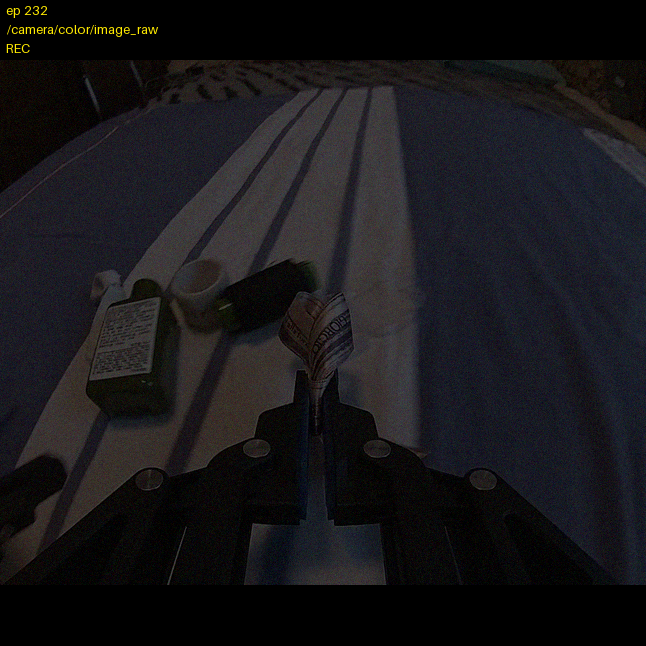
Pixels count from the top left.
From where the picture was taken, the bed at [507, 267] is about 20.6 cm away.
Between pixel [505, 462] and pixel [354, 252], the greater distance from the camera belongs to pixel [354, 252].
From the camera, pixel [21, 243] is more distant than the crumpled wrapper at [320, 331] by 15.7 cm.
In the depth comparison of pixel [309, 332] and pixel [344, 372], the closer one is pixel [309, 332].
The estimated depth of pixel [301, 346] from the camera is 12.8 cm.
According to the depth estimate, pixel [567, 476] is 11.1 cm from the camera.
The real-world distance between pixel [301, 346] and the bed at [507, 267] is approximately 16.1 cm.
